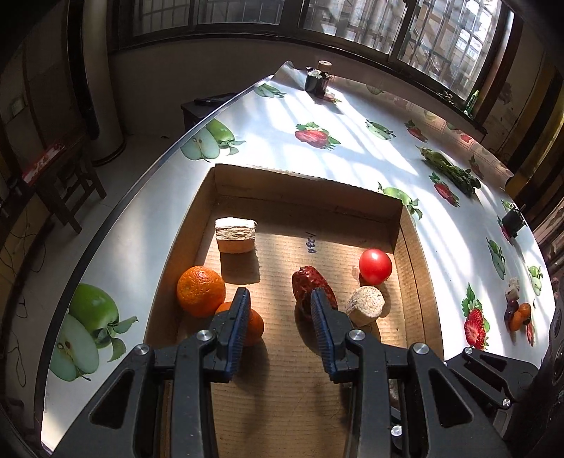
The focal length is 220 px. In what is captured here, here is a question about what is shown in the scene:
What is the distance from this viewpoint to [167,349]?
7.2cm

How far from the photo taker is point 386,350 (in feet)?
0.225

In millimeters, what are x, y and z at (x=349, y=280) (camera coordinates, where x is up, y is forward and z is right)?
(-38, 181, 60)

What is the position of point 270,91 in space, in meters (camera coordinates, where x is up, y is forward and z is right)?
(0.324, 0.404, -0.022)

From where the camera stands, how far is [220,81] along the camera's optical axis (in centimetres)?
105.0

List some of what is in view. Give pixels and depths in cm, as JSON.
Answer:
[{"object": "shallow cardboard tray", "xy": [307, 197], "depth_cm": 21.1}]

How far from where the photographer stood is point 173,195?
0.191 metres

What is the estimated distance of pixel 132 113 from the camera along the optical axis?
1.238 metres

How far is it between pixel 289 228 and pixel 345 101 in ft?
1.563

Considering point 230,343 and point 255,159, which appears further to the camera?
point 255,159

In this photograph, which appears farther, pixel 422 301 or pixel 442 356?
pixel 422 301

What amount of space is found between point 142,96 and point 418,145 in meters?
1.757

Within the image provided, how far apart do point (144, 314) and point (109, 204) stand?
1.363 m

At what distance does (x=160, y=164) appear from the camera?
19.4cm

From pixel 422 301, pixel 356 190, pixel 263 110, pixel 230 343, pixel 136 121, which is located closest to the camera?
pixel 230 343

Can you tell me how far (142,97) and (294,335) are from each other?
1.836m

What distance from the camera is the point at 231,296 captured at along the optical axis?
0.516 feet

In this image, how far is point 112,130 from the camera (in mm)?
1154
